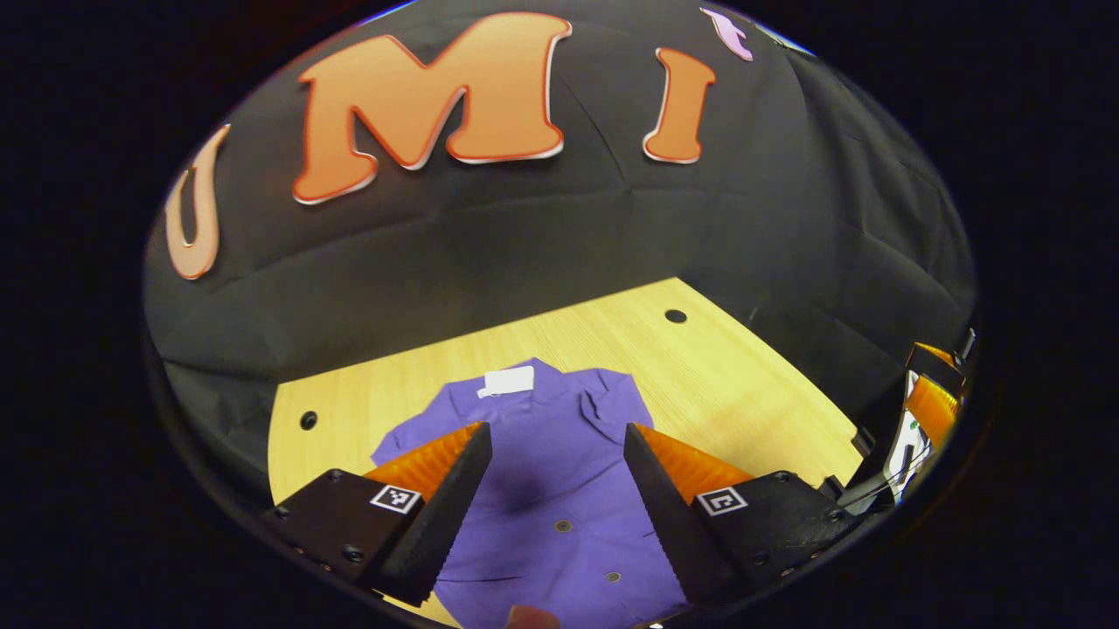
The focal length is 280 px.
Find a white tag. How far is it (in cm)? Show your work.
Position in the image: (509, 381)
Opposite edges: (484, 384), (534, 377)
Span in the image = √((534 − 484)² + (384 − 377)²) = 50 px
Physical span ≈ 9.4 cm
Depth = focal length × physical span / span in the image = 280 × 9.4 / 50 = 52.6 cm
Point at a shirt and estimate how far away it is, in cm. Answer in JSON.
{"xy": [559, 472], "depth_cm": 34.9}
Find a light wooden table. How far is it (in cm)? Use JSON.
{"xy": [752, 384], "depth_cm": 46.4}
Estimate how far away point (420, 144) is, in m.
0.256
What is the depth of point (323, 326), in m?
0.393
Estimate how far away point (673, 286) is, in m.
0.765
